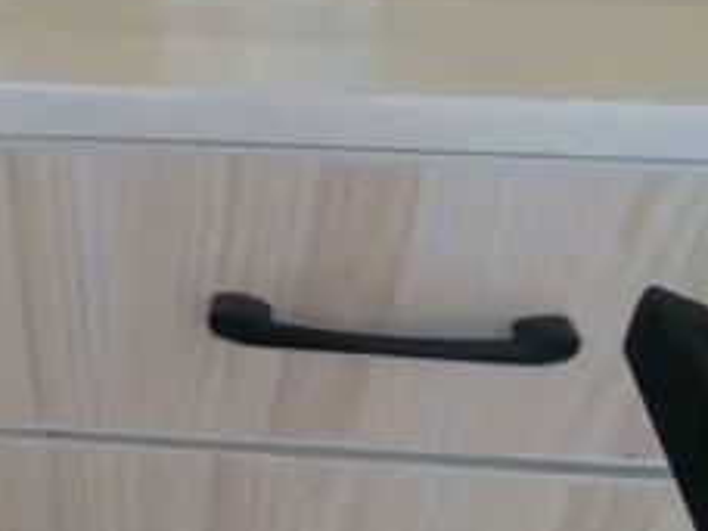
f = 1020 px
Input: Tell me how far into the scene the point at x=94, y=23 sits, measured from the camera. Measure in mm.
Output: Around 375 mm.
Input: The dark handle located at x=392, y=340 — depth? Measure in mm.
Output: About 369 mm.
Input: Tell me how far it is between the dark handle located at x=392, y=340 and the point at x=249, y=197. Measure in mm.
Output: Straight line: 74 mm.
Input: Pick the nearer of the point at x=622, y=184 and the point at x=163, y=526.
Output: Should be the point at x=622, y=184.
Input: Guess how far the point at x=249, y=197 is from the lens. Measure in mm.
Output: The camera is 342 mm from the point at x=249, y=197.
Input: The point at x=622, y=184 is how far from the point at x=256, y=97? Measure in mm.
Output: Estimated: 123 mm.
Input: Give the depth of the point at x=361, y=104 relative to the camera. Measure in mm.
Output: About 342 mm from the camera.
